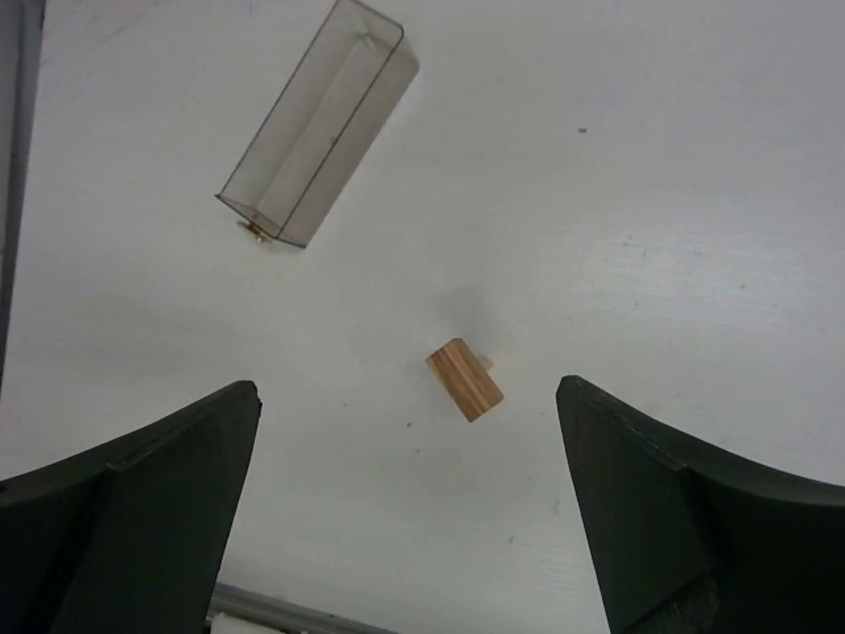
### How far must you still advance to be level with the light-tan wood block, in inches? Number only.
5.7

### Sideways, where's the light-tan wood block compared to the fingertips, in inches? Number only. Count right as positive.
1.4

